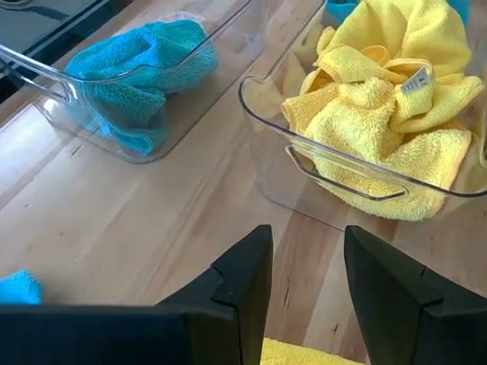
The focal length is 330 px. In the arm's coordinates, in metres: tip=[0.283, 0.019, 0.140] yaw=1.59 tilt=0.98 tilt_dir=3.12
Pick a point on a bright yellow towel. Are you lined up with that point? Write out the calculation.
Bright yellow towel: at (281, 350)
Going straight down, the gripper lands at: (286, 336)
Gap right in the picture: about -0.005 m
Gap up in the picture: about -0.015 m
Picture right, in the arm's axes = (cos(yaw), sin(yaw)) = (cos(1.59), sin(1.59)) = (-0.019, 1.000)
Picture up, in the arm's axes = (-sin(yaw), cos(yaw)) = (-1.000, -0.019)
Move = gap right * picture right + gap up * picture up = -0.005 * (-0.019, 1.000) + (-0.015) * (-1.000, -0.019) = (0.015, -0.005) m
Goal = tip + move = (0.283, 0.019) + (0.015, -0.005) = (0.298, 0.014) m
Distance to move = sqrt(0.015^2 + (-0.005)^2) = 0.016 m
Lined up (within 0.02 m)? 0.016 < 0.02, so yes
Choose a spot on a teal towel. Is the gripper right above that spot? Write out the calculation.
Teal towel: at (141, 54)
Going straight down, the gripper lands at: (286, 336)
Gap right in the picture: about -0.127 m
Gap up in the picture: about 0.206 m
Picture right, in the arm's axes = (cos(yaw), sin(yaw)) = (cos(1.59), sin(1.59)) = (-0.019, 1.000)
Picture up, in the arm's axes = (-sin(yaw), cos(yaw)) = (-1.000, -0.019)
Move = gap right * picture right + gap up * picture up = -0.127 * (-0.019, 1.000) + 0.206 * (-1.000, -0.019) = (-0.204, -0.131) m
Goal = tip + move = (0.283, 0.019) + (-0.204, -0.131) = (0.079, -0.112) m
Distance to move = sqrt((-0.204)^2 + (-0.131)^2) = 0.242 m
Lined up (within 0.02 m)? 0.242 >= 0.02, so no
